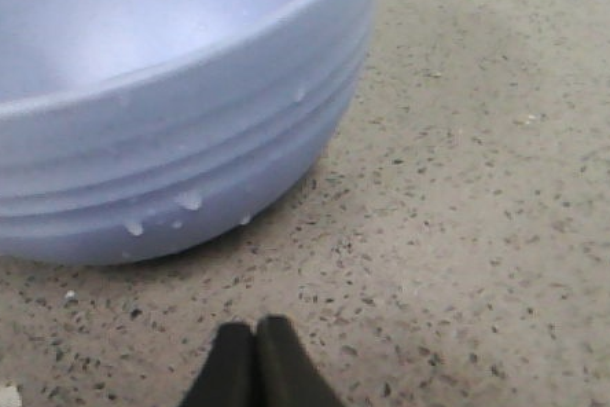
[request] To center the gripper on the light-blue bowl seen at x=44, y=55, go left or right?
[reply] Left.
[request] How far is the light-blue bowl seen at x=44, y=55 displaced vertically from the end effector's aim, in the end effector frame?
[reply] 30 mm up.
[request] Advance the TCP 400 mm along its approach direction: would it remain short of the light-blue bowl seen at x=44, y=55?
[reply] nope
